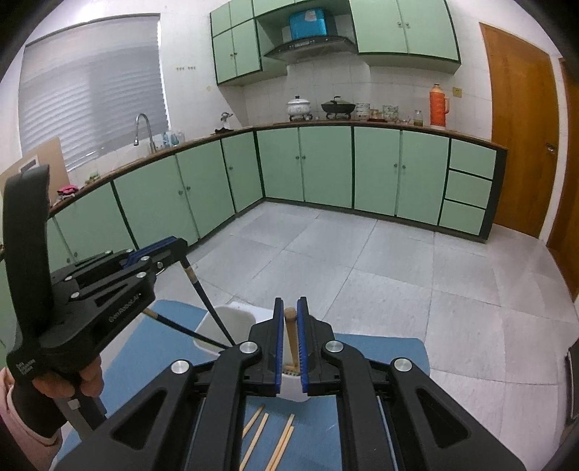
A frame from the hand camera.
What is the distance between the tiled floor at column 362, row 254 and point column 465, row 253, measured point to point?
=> Estimated: 0.81 m.
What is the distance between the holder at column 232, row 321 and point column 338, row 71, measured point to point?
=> Estimated: 2.33 m.
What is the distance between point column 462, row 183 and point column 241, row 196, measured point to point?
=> Estimated: 1.86 m.
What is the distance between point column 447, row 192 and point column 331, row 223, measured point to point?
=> Estimated: 0.97 m.
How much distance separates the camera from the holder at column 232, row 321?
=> 0.28 m.
